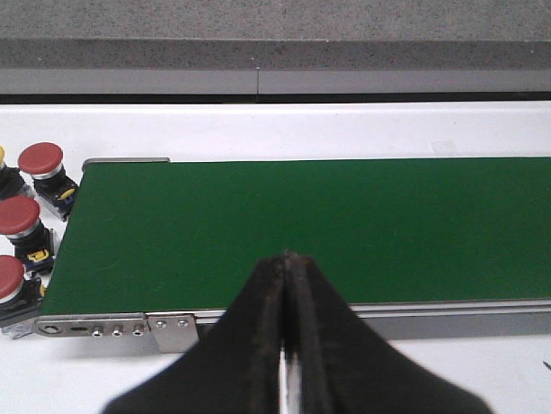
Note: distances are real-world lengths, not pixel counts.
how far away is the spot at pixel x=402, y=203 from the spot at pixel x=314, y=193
79 mm
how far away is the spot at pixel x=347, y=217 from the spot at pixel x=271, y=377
315 mm
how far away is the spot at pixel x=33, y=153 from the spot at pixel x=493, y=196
420 mm
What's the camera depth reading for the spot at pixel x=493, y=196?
400 mm
